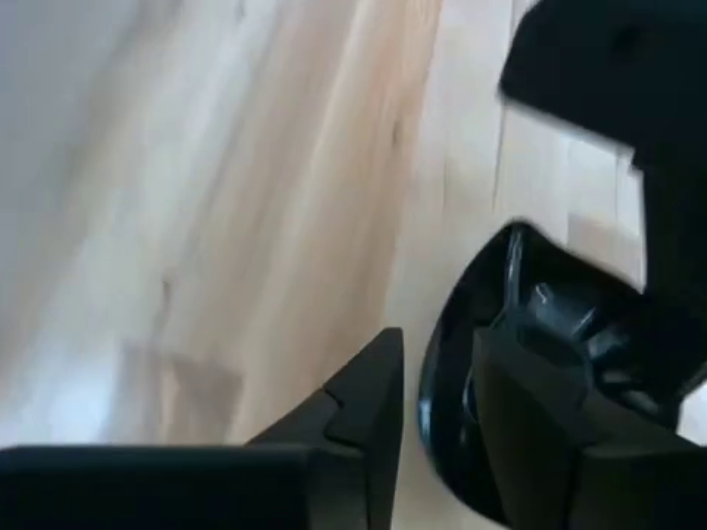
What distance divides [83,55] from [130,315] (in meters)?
0.101

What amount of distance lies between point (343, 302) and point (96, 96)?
117mm

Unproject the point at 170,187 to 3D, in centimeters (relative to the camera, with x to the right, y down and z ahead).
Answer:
(-6.6, -2.8, 17.9)

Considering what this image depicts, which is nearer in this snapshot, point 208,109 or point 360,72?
point 208,109

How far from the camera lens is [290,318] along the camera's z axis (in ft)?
0.578

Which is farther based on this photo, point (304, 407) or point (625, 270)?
point (625, 270)

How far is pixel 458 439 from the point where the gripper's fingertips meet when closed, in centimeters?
5.7

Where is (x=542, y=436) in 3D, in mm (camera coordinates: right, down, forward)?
(27, 25, 66)

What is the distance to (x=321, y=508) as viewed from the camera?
38mm

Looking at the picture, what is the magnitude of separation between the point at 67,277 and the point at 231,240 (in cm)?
5.2

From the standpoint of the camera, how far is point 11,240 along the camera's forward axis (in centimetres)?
15.9

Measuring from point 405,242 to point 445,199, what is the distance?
0.031 m

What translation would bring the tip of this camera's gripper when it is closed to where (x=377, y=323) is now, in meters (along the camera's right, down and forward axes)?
(-0.011, 0.002, 0.077)

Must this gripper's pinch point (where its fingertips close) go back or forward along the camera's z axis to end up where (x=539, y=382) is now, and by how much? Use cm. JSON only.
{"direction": "back", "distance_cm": 3.3}

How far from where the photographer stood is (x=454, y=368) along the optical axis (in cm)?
15.3

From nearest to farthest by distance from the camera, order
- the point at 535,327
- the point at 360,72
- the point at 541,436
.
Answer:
the point at 541,436 < the point at 535,327 < the point at 360,72

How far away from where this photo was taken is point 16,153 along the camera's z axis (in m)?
0.168

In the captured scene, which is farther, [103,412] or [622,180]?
[622,180]

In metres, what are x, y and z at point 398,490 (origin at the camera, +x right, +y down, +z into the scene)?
(0.016, 0.080, 0.167)

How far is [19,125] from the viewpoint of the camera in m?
0.171

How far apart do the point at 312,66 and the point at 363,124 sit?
3.4cm

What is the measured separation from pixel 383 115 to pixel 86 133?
11.7 centimetres

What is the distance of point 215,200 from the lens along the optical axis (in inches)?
7.18

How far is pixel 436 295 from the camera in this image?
196 mm

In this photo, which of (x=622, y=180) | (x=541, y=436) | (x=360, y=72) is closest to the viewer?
(x=541, y=436)

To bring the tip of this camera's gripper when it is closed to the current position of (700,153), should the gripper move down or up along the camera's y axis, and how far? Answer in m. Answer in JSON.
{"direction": "up", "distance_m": 0.037}

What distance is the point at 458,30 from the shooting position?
0.818 ft
